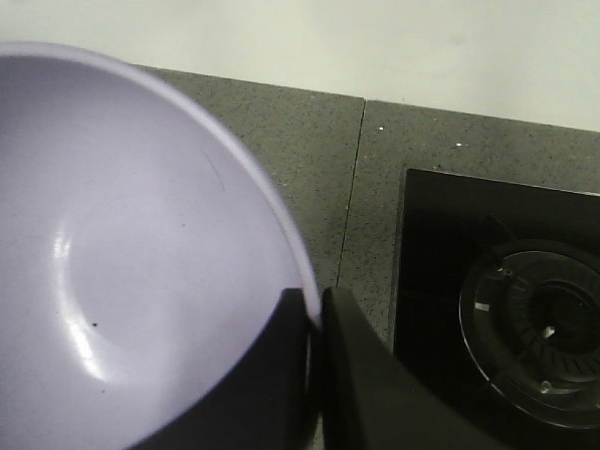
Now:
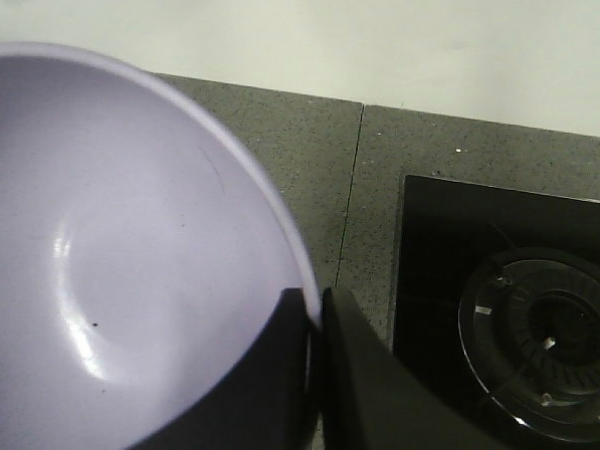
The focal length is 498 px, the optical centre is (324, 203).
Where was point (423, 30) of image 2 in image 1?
[424, 25]
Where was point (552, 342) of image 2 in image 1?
[551, 330]
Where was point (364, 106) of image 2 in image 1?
[365, 102]
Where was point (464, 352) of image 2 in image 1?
[465, 340]
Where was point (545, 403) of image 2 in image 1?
[544, 390]
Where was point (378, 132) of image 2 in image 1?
[379, 126]
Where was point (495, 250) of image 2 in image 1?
[495, 242]
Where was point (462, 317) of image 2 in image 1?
[463, 307]
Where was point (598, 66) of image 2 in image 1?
[597, 61]
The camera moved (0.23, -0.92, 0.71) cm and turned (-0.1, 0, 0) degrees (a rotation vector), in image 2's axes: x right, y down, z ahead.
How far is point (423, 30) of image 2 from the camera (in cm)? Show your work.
Match in image 1: (424, 25)
Lens distortion: small
Without the rotation = (424, 25) rotated by (0.1, 0, 0) degrees = (424, 24)
Disparity in y = 24 - 30 = -6 px, too small to triangulate
Depth ≈ 53.3 cm
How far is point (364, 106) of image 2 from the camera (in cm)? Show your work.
Match in image 1: (365, 102)
Lens distortion: small
Without the rotation = (365, 102) rotated by (0.1, 0, 0) degrees = (365, 101)
Disparity in y = 101 - 106 = -5 px, too small to triangulate
Depth ≈ 62.7 cm
